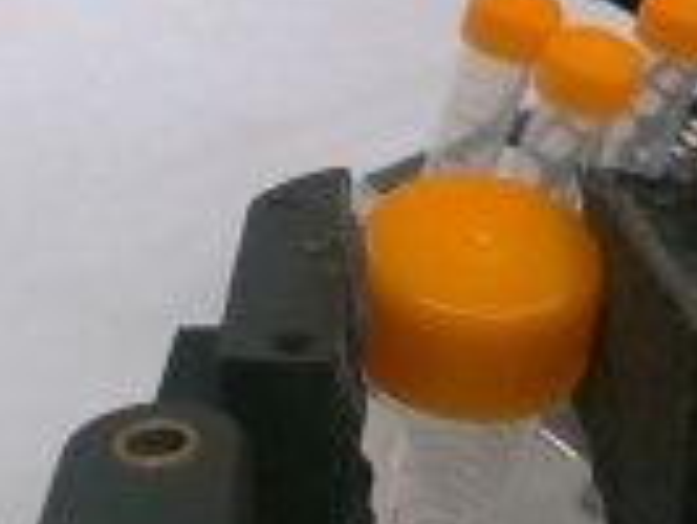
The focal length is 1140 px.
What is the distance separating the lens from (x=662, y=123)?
0.277 meters

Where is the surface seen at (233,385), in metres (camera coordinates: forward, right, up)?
(0.079, -0.008, -0.008)

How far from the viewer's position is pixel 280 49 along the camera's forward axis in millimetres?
473

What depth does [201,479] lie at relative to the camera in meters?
0.069

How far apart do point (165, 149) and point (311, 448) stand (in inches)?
13.00

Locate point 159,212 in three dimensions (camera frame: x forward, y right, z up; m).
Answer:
(0.371, -0.061, 0.016)

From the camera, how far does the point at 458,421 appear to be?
0.098 metres

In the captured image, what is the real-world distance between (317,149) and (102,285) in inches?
4.43

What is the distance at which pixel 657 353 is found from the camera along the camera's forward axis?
8.6cm

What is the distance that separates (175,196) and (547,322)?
29.6 centimetres

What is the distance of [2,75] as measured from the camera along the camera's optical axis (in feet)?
1.365

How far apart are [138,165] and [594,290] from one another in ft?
1.008

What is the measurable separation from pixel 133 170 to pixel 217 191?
29mm

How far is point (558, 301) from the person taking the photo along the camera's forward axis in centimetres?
9.5

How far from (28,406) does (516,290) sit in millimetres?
229

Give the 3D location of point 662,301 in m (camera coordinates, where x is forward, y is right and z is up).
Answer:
(0.086, 0.024, -0.003)

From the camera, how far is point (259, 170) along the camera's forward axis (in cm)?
40.1

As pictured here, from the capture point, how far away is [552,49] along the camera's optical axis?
0.235m
